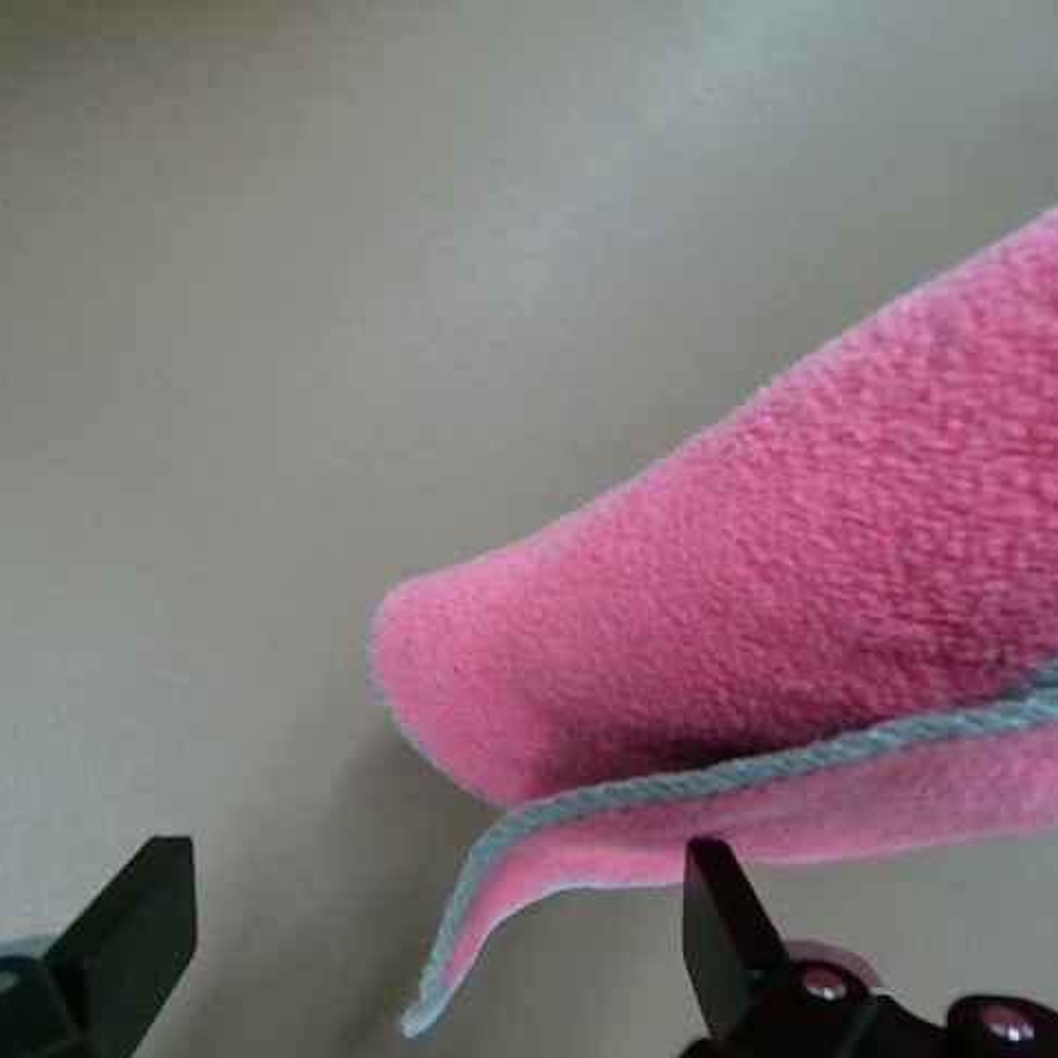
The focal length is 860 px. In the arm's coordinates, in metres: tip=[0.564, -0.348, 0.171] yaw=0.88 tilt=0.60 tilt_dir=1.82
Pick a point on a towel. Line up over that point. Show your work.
Towel: at (878, 622)
Spot straight below the gripper: (293, 875)
Gap right in the picture ~ 0.051 m
Gap up in the picture ~ 0.033 m
Picture right, in the arm's axes = (cos(yaw), sin(yaw)) = (cos(0.88), sin(0.88)) = (0.637, 0.771)
Picture up, in the arm's axes = (-sin(yaw), cos(yaw)) = (-0.771, 0.637)
Move = gap right * picture right + gap up * picture up = 0.051 * (0.637, 0.771) + 0.033 * (-0.771, 0.637) = (0.007, 0.060) m
New position = tip + move = (0.564, -0.348) + (0.007, 0.060) = (0.571, -0.288) m
Length of the move = sqrt(0.007**2 + 0.060**2) = 0.060 m
Lined up already (within 0.02 m)? 0.060 >= 0.02, so no
